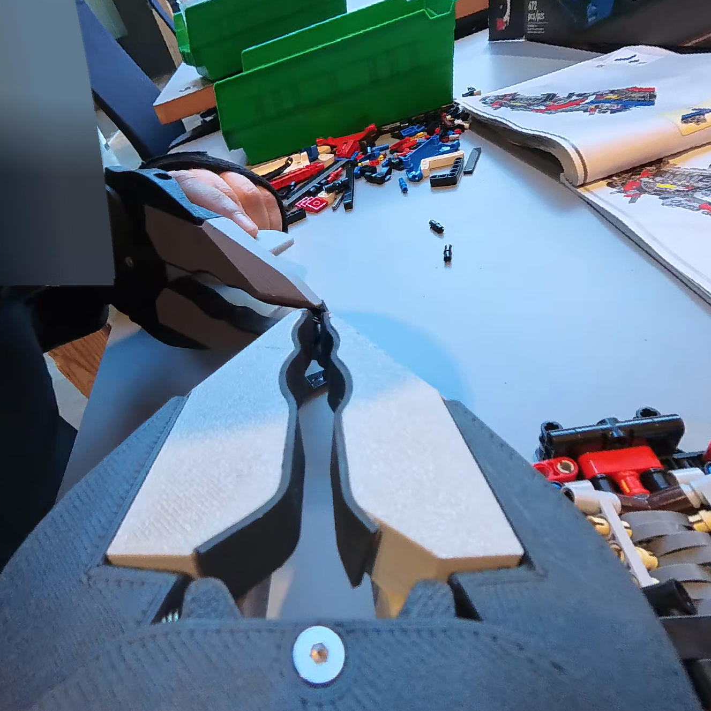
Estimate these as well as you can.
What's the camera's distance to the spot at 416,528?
2.7 inches from the camera.

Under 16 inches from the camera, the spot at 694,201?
Yes

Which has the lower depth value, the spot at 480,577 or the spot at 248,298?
That would be the spot at 480,577.

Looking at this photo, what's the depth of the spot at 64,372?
That's 41.9 inches.

